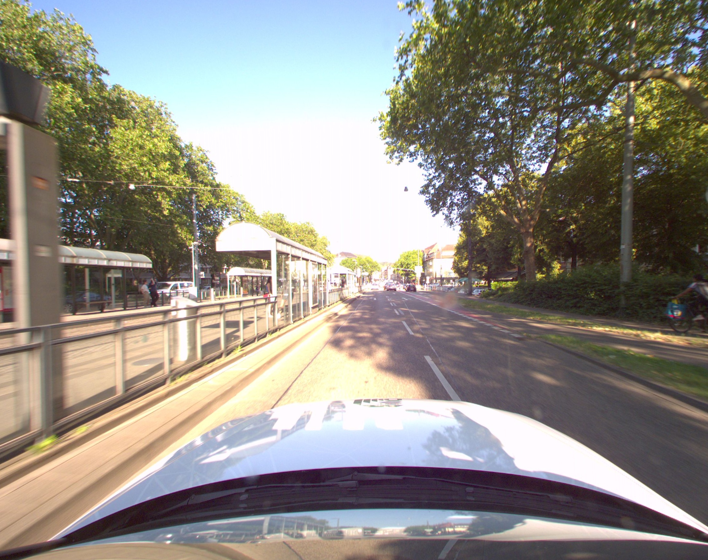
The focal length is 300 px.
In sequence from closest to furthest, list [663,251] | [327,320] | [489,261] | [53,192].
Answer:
[53,192]
[327,320]
[663,251]
[489,261]

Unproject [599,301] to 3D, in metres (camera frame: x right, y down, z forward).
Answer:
(10.33, 0.88, 11.83)

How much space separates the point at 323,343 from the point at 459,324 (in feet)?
18.1

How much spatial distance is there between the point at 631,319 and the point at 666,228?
1529 centimetres

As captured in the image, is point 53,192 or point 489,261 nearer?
point 53,192

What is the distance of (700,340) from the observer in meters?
6.07

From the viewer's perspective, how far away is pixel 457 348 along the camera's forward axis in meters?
6.86

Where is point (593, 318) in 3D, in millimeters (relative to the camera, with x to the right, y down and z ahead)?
(9355, 1466, 10977)

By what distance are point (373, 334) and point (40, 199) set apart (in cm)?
730

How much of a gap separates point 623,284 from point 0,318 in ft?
75.5

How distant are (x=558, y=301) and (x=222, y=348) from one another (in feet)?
52.5

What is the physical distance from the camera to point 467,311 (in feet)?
50.3

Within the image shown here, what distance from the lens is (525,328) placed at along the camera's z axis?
9.53 metres

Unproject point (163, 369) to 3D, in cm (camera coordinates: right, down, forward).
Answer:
(-282, 132, 462)

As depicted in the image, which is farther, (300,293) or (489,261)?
(489,261)

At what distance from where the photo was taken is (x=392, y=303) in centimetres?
2186

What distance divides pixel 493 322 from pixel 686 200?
1722 cm

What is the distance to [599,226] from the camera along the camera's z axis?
2264cm

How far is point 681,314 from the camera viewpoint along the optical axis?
7198 mm

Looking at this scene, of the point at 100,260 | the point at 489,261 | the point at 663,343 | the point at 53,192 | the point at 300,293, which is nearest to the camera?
the point at 53,192

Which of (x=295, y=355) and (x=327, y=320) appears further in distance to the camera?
(x=327, y=320)

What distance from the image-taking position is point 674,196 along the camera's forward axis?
17747 millimetres

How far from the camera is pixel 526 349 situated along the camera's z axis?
21.6 feet
